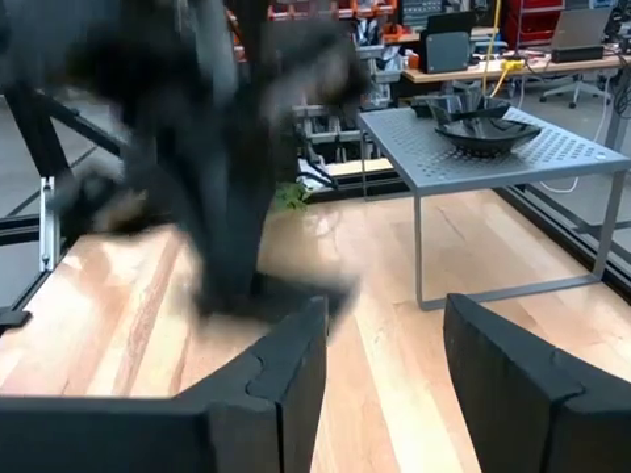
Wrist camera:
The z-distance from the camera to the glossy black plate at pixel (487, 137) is 45 cm.
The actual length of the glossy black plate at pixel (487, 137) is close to 9 cm.
